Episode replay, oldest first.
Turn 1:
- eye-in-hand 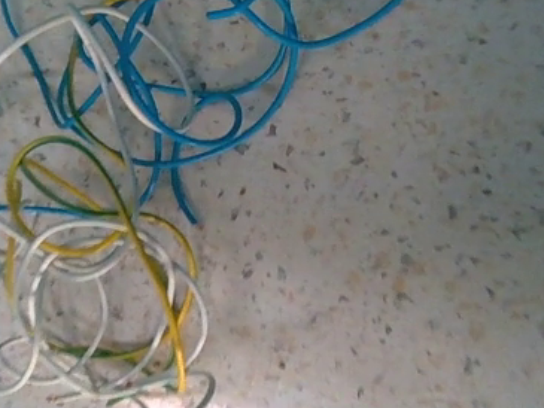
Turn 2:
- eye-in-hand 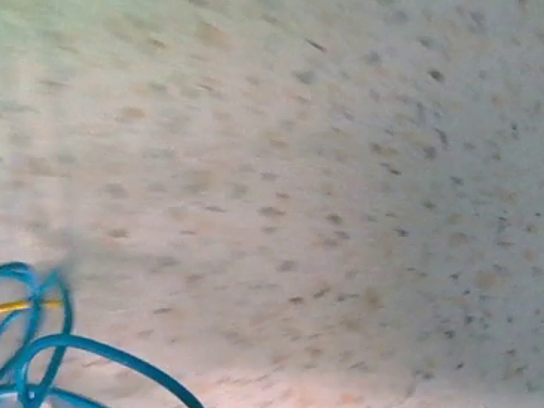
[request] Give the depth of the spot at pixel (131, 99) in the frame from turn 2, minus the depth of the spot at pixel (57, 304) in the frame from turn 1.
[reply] -4.2 centimeters
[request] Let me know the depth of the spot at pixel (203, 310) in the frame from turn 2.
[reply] 13.8 centimeters
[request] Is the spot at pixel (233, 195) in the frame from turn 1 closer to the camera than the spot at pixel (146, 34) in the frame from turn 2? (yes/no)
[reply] no
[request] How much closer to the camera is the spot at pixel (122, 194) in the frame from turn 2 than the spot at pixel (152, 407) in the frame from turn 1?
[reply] 3.2 centimeters
